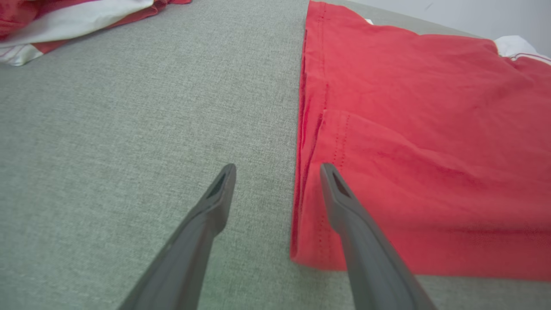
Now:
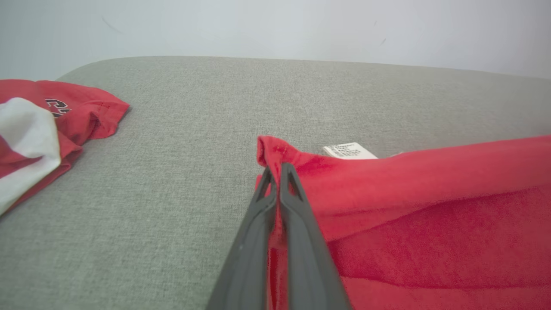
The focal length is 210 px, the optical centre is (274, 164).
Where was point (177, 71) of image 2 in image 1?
out of view
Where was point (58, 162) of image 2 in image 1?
[151, 3]
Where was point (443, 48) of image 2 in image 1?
[486, 23]
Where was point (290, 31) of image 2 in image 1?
out of view
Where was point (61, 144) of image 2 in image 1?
out of view
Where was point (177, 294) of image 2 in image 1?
[234, 84]
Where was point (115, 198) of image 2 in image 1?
[191, 33]
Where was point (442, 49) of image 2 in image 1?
[485, 24]
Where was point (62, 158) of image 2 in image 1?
[153, 2]
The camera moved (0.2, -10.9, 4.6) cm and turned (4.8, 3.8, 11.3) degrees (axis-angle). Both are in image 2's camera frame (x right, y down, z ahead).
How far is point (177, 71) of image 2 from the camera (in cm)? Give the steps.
In image 1: out of view, so can't triangulate
Depth ≈ 27.3 cm
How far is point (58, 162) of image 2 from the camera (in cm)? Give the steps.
In image 1: (151, 3)
Lens distortion: too large to triangulate
Depth ≈ 14.7 cm
